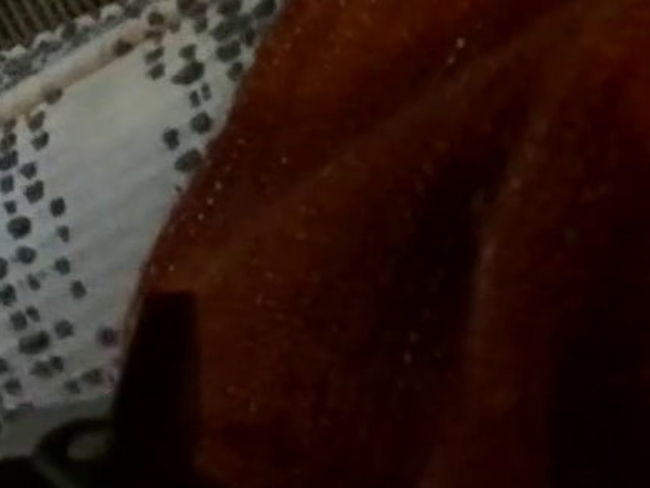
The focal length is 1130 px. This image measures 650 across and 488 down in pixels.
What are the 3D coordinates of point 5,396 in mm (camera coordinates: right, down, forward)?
(-77, 37, 273)

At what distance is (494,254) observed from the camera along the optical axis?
0.167 meters

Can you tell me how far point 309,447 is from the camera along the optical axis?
8.13 inches

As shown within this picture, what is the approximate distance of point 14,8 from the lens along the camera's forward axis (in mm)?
400

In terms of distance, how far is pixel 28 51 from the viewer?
1.211 ft

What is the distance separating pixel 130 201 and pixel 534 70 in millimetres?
109

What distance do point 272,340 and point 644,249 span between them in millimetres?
67

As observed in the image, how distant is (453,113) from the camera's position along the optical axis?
19.4cm

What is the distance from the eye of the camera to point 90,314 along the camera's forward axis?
0.263 m

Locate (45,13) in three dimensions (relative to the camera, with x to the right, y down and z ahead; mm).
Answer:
(-100, -83, 400)

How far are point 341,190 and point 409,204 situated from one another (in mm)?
13

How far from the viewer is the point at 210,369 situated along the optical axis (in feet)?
0.692

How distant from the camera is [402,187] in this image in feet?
0.642

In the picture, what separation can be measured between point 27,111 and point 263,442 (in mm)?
122

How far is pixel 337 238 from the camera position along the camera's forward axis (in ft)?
0.656

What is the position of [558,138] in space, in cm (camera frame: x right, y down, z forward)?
(3.3, -1.5, 16.3)
